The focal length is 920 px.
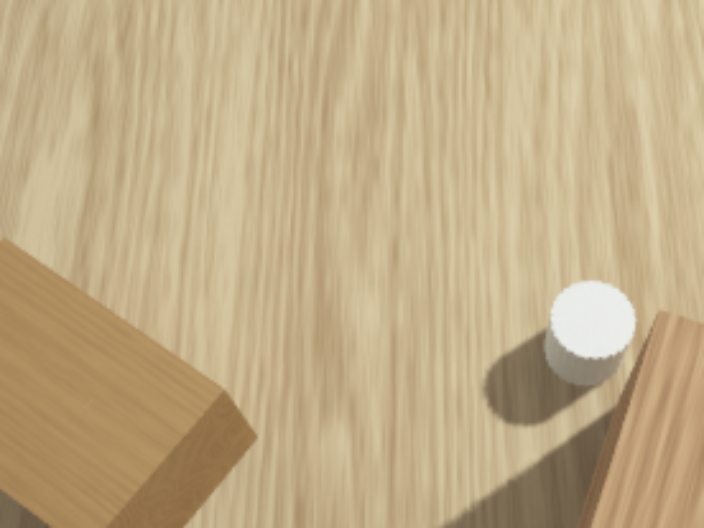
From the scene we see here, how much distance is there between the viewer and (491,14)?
0.280 m

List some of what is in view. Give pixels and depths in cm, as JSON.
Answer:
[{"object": "block", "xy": [695, 513], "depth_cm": 15.0}, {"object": "cap", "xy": [587, 332], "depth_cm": 20.8}]

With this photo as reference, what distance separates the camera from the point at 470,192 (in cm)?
25.1

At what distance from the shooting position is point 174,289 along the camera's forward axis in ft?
0.809

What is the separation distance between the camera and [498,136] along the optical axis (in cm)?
25.9

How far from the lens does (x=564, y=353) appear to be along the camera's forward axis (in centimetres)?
21.0

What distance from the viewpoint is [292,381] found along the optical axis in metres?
0.231

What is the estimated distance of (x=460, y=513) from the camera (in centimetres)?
21.0

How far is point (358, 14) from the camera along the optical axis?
11.18 inches
